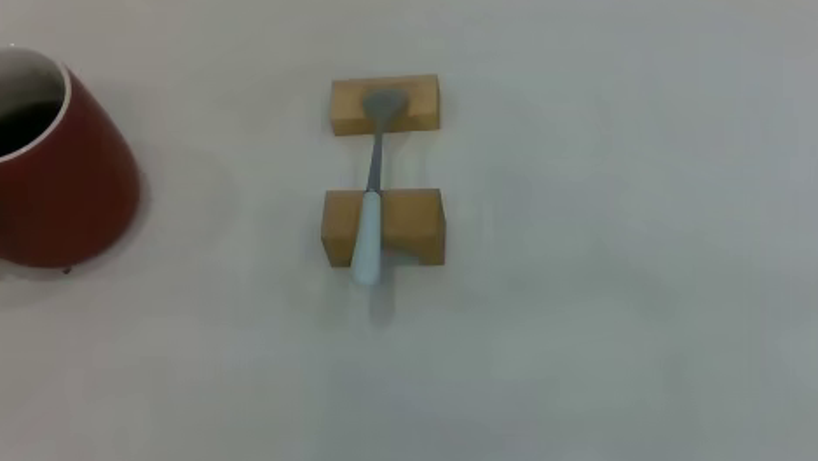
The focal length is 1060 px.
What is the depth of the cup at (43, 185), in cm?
54.2
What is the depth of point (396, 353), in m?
0.539
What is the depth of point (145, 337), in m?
0.550
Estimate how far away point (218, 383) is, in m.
0.535
